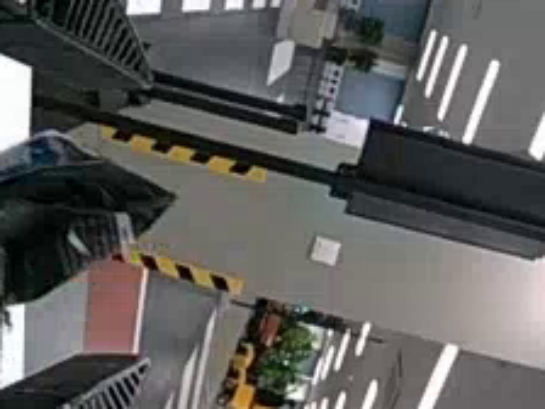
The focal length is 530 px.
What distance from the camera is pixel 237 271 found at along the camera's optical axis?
259.7cm

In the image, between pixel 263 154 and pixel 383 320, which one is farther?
pixel 383 320

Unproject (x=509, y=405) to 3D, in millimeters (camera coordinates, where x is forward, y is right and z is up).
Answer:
(3310, 1587, -1348)

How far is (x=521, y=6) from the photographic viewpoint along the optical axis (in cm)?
539.2

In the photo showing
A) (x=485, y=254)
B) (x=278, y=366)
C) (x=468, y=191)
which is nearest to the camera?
(x=468, y=191)

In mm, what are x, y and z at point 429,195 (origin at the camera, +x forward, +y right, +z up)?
(1619, 498, 27)

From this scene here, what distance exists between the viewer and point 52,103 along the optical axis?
1.711 meters

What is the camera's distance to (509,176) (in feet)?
5.285

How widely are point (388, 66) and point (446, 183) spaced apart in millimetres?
9903

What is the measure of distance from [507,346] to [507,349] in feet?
0.044

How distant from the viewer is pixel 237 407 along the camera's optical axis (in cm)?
897.2

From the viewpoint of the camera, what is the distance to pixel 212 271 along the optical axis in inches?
103.15

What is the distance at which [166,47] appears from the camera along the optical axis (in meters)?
3.009

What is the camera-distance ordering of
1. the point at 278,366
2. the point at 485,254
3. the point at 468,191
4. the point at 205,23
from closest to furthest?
the point at 468,191 → the point at 485,254 → the point at 205,23 → the point at 278,366

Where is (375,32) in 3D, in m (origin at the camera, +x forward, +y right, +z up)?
(10.745, 2.149, 3.530)

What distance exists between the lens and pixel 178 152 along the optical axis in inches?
95.51

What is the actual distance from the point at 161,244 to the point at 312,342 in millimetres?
7187

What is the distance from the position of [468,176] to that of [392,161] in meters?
0.247

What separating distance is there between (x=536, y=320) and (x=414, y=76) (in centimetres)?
924.7

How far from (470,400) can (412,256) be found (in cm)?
224.3

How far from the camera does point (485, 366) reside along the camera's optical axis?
3.877m

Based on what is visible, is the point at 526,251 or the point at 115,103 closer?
the point at 526,251

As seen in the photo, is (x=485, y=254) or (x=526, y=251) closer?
(x=526, y=251)
